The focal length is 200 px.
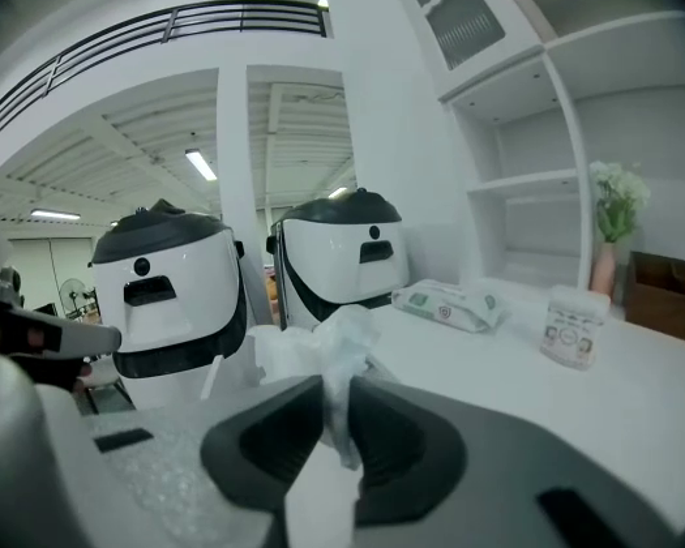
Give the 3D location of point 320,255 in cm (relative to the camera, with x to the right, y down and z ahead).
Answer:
(-7.8, -6.7, 68.7)

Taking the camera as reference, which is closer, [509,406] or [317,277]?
[509,406]

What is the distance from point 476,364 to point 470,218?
15.37 inches

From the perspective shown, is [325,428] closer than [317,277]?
Yes

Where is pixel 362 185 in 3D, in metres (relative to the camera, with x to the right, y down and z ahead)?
(0.139, -0.628, 1.339)

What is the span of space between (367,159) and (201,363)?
139.4 centimetres

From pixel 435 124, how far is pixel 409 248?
1.927 ft

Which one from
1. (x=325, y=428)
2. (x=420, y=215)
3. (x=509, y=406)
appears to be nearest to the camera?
(x=325, y=428)

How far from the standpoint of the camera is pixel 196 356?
0.506 m

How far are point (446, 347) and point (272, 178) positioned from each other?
13.010ft

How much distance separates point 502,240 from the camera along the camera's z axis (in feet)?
1.675

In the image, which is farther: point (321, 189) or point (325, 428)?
point (321, 189)

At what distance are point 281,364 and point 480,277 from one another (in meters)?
0.552

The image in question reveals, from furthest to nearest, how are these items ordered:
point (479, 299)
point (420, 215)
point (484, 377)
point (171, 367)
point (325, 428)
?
point (420, 215), point (171, 367), point (479, 299), point (484, 377), point (325, 428)

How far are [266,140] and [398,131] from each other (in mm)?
2272

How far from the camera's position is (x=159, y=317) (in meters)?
0.455

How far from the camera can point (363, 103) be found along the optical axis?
3.586 ft

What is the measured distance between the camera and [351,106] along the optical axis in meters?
1.241

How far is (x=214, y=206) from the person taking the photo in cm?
372.0

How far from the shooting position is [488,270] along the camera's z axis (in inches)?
19.13

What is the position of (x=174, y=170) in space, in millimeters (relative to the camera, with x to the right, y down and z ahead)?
(-2703, -1705, 2408)

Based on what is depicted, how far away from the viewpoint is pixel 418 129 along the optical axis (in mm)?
759

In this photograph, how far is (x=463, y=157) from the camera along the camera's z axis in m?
0.417
